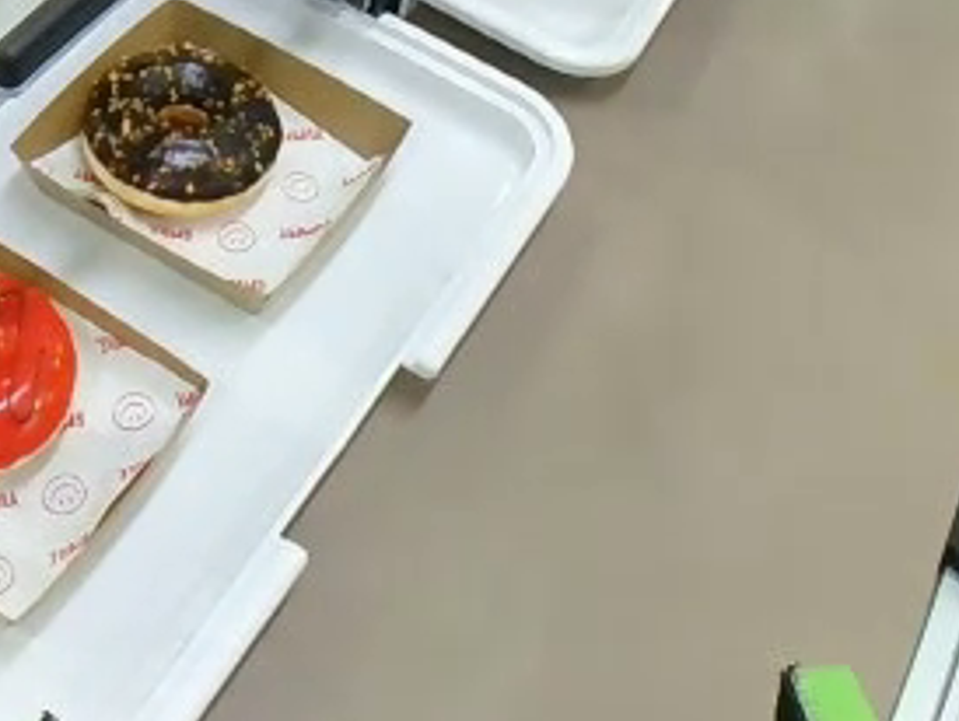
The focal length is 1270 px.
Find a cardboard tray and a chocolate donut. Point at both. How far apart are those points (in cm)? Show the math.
Cardboard tray: at (362, 124), depth: about 60.7 cm
Chocolate donut: at (183, 127), depth: about 57.6 cm
Offset in the image plane: about 8.4 cm
Depth offset = 60.7 - 57.6 = 3.1 cm
Straight-line distance = sqrt(offset in the image plane^2 + depth offset^2) = sqrt(8.4^2 + 3.1^2) = 9.0 cm
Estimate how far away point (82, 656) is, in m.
0.47
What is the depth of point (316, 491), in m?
0.53
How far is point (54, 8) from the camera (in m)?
0.37
